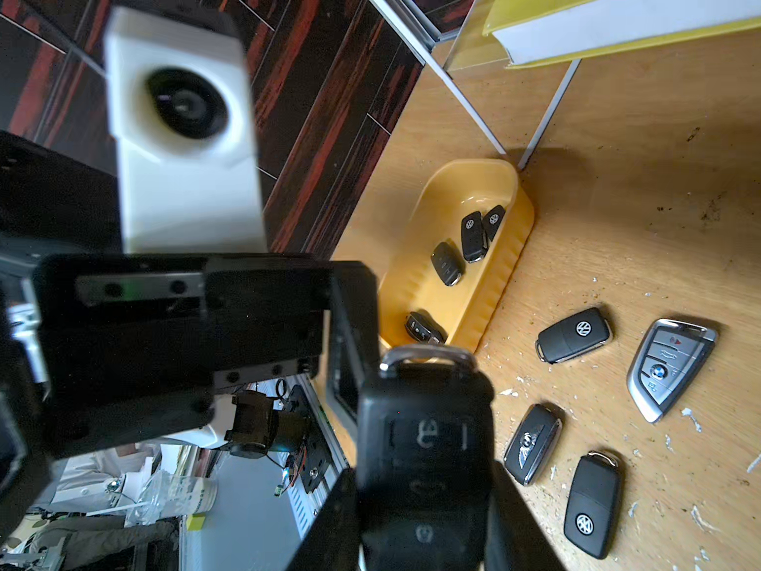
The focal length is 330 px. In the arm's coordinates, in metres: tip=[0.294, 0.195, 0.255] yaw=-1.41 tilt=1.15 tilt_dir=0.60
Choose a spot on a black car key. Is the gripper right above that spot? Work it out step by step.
Black car key: at (593, 490)
Spot straight below the gripper: (636, 490)
Gap right in the picture ≈ -0.026 m
Gap up in the picture ≈ -0.001 m
Picture right, in the arm's axes = (cos(yaw), sin(yaw)) = (cos(-1.41), sin(-1.41)) = (0.160, -0.987)
Picture up, in the arm's axes = (-sin(yaw), cos(yaw)) = (0.987, 0.160)
Move = gap right · picture right + gap up · picture up = -0.026 · (0.160, -0.987) + (-0.001) · (0.987, 0.160) = (-0.005, 0.026) m
New position = tip + move = (0.294, 0.195) + (-0.005, 0.026) = (0.289, 0.221) m
Length of the move = √((-0.005)² + 0.026²) = 0.026 m
Lined up (within 0.02 m)? 0.026 ≥ 0.02, so no
